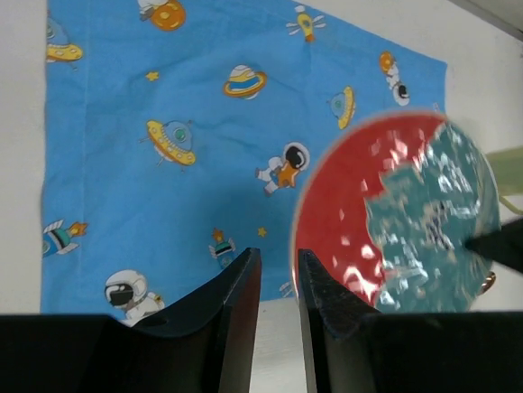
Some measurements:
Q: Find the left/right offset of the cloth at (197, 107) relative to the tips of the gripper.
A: left 8.9 cm
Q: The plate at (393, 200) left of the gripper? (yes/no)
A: no
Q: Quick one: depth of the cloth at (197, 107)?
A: about 35.7 cm
